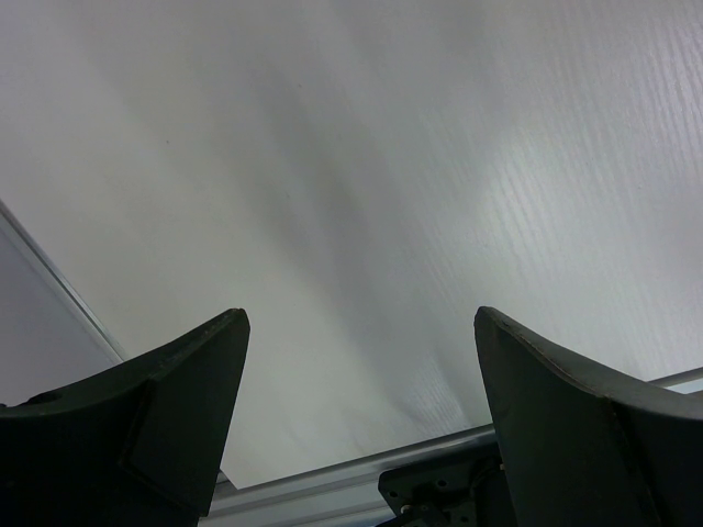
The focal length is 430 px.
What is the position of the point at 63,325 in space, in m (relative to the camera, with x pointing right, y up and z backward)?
(-0.233, -0.049, -0.336)

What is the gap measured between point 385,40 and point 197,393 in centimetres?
18.3

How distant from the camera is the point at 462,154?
0.736 feet

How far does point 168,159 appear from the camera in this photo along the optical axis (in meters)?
0.255

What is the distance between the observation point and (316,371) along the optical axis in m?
0.302

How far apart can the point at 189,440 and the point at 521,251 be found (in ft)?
0.651

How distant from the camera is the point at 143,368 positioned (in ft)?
0.301

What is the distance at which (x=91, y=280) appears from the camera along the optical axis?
0.305 m

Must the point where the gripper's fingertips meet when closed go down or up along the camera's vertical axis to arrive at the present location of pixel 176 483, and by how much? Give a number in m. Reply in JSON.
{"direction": "down", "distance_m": 0.029}

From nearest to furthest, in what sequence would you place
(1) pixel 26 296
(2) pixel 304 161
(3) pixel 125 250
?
(2) pixel 304 161 → (3) pixel 125 250 → (1) pixel 26 296

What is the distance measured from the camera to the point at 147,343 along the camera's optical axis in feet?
1.053

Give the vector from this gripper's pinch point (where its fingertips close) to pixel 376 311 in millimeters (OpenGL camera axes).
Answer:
(11, -11, -124)

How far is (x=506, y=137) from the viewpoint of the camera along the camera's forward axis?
217mm

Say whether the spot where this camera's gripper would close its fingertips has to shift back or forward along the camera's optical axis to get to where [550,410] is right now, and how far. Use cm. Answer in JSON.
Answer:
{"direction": "back", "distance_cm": 6.1}

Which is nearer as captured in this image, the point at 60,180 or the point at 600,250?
the point at 600,250

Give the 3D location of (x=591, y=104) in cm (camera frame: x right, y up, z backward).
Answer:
(11.3, 7.7, -20.4)

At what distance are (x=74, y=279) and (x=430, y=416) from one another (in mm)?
274

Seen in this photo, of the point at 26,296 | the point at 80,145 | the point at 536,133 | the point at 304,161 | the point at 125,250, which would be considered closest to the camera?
the point at 536,133

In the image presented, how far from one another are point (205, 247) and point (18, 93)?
142 millimetres

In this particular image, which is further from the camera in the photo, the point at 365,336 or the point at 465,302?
the point at 365,336

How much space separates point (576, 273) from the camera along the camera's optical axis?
24.0 centimetres

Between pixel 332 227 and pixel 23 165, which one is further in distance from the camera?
pixel 23 165

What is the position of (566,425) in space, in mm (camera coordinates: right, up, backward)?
(40, -31, -82)

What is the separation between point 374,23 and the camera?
8.11 inches

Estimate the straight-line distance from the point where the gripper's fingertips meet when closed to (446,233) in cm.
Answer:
11.3

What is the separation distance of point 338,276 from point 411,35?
138mm

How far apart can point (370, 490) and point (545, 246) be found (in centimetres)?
23.5
